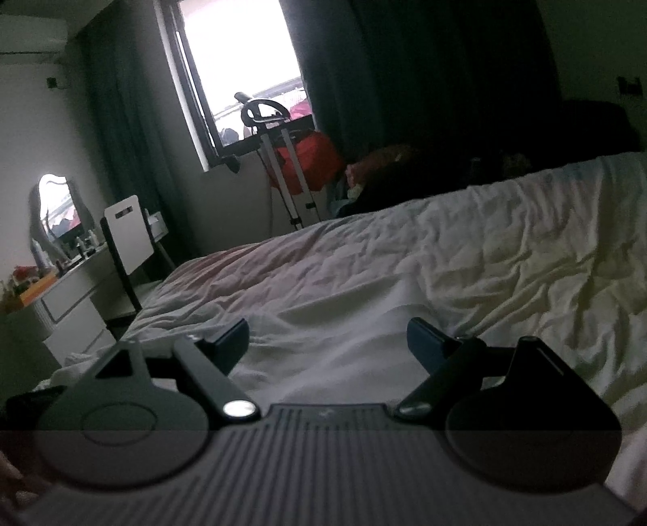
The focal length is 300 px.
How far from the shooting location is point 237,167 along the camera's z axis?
1.73 m

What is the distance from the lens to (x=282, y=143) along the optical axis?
4.262 feet

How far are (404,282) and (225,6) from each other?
215.8 centimetres

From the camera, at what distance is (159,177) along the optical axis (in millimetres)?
1799

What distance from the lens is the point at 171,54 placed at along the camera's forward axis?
59.42 inches

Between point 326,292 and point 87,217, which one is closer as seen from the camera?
point 326,292

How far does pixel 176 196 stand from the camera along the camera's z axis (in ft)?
6.04

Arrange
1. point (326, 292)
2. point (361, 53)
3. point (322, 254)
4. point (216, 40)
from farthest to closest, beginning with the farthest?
1. point (216, 40)
2. point (361, 53)
3. point (322, 254)
4. point (326, 292)

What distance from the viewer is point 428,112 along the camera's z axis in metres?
1.36

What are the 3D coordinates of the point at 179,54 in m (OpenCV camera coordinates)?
(-1.052, -1.394, 1.549)

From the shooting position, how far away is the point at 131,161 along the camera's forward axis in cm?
170.5

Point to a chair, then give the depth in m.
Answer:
(129, 234), 1.302 m

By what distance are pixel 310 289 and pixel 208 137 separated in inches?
69.24

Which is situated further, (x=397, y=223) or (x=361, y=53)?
(x=361, y=53)

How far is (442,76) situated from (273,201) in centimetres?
120.2

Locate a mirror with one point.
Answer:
(58, 211)

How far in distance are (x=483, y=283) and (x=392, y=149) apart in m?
1.12

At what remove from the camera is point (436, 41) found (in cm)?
118.0

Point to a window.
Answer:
(239,68)

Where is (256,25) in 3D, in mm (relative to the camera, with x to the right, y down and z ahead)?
(-475, -1478, 1480)
